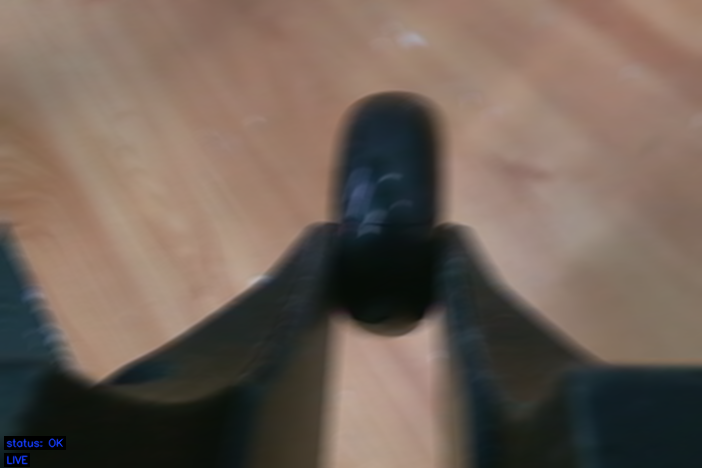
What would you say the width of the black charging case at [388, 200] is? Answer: Approx. 20 mm.
